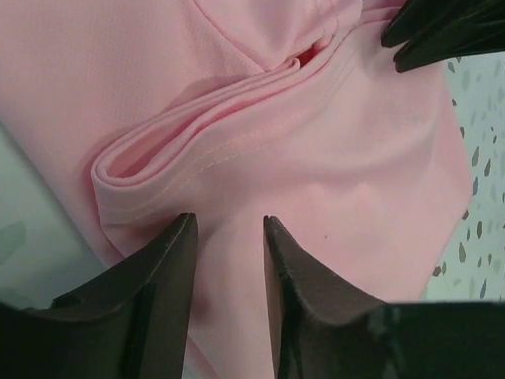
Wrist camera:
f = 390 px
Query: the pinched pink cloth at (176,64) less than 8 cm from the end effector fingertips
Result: yes
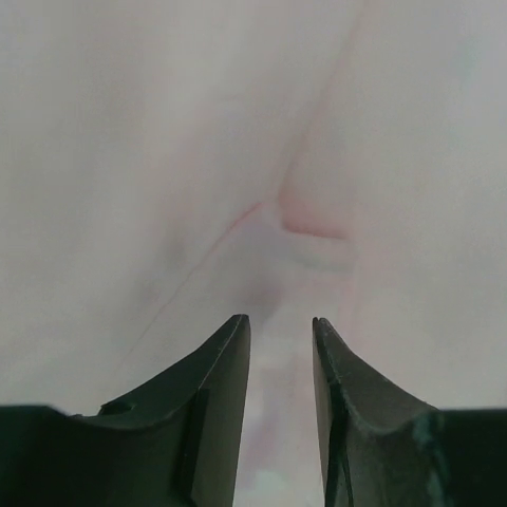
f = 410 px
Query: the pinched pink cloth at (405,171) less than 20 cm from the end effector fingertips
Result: yes
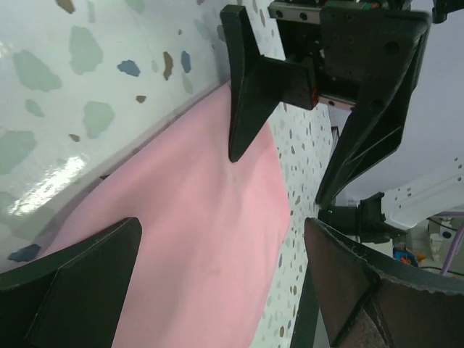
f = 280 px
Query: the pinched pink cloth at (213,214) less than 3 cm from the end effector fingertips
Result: no
